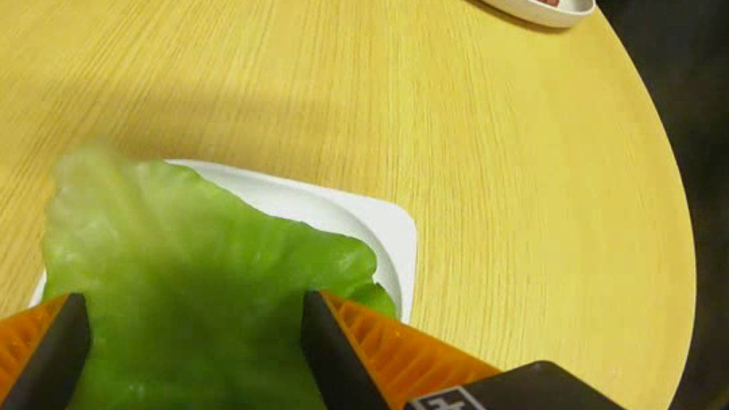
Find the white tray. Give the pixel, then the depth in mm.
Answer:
(368, 220), 198 mm

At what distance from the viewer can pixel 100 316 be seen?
13.2cm

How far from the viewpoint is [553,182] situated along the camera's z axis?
0.26 m

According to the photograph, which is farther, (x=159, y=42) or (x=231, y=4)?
(x=231, y=4)

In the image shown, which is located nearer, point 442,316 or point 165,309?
point 165,309

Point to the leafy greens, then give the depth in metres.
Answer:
[193,301], 0.146 metres

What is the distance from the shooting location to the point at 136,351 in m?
0.13

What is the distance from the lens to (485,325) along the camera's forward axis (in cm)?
20.2

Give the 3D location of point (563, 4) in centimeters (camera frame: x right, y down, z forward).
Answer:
(22.6, -20.9, 38.1)

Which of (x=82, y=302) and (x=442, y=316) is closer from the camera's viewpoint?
(x=82, y=302)

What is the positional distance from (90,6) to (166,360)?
0.867 ft

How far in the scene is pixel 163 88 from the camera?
0.21 m

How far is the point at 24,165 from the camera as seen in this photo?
168 mm

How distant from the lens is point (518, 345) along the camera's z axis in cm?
20.2

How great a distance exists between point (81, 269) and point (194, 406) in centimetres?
7.1

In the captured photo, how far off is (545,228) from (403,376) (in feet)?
0.53

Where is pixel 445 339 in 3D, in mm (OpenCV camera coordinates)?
(41, 70, 193)

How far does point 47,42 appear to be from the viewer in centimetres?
20.3

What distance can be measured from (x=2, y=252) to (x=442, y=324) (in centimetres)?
20.2
